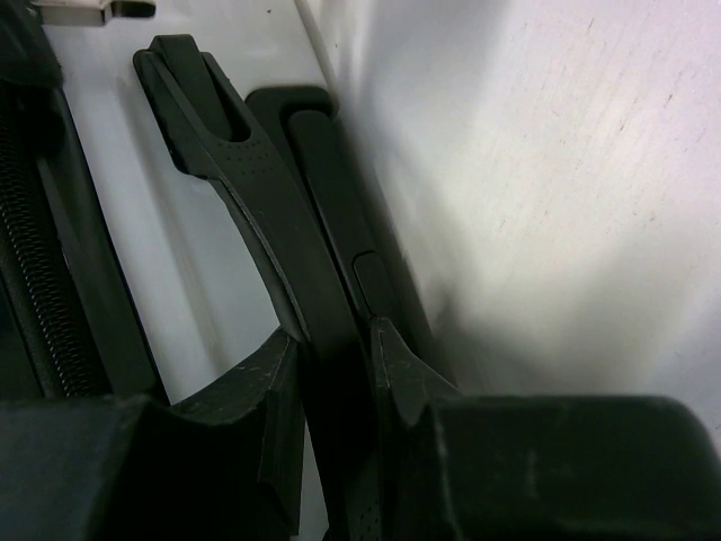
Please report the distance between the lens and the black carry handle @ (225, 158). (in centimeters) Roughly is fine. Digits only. 13
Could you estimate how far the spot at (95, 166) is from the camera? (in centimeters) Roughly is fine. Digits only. 13
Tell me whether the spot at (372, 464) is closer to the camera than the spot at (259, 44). yes
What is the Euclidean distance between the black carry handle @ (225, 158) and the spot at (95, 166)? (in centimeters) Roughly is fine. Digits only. 4
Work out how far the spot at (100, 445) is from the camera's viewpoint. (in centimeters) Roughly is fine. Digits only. 3
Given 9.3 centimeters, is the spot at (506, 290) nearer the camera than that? no
